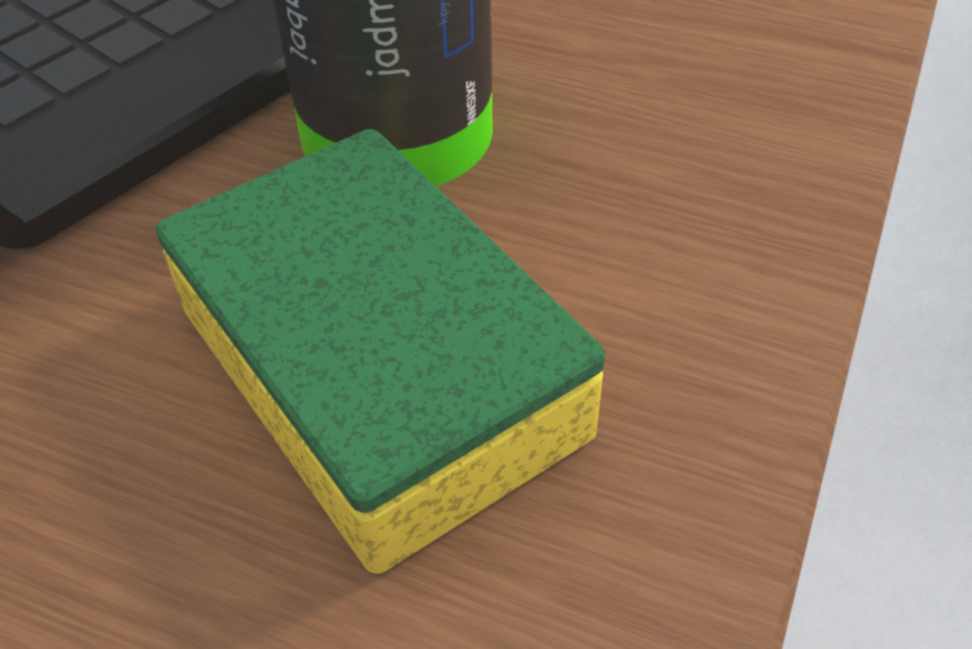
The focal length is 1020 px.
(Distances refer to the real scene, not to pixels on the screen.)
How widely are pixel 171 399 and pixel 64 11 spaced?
6.14 inches

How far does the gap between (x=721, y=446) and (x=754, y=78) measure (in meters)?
0.138

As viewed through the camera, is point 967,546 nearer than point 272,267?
No

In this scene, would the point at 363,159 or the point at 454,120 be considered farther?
the point at 454,120

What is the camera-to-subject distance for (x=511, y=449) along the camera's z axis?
0.202m

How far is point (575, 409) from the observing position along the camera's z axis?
208mm

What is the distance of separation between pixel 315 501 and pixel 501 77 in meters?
0.155

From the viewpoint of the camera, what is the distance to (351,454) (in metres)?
0.187

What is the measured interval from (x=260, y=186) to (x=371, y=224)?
30 millimetres

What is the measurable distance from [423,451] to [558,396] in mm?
30

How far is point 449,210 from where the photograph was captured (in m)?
0.230

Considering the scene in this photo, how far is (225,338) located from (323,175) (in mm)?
47

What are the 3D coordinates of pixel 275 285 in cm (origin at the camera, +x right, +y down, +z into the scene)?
(-4.5, -0.8, 21.5)

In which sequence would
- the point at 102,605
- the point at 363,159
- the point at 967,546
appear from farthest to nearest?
the point at 967,546
the point at 363,159
the point at 102,605

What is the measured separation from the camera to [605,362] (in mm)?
239

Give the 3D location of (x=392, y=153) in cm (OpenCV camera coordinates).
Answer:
(-2.2, -4.1, 24.3)

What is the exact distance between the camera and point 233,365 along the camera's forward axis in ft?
0.733

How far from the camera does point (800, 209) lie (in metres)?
0.272

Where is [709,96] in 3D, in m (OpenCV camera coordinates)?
(0.067, -0.068, 0.305)

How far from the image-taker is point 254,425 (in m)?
0.229

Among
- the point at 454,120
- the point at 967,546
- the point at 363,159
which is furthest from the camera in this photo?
the point at 967,546

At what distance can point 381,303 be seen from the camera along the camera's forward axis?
0.693ft

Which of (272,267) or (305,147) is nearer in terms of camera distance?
(272,267)
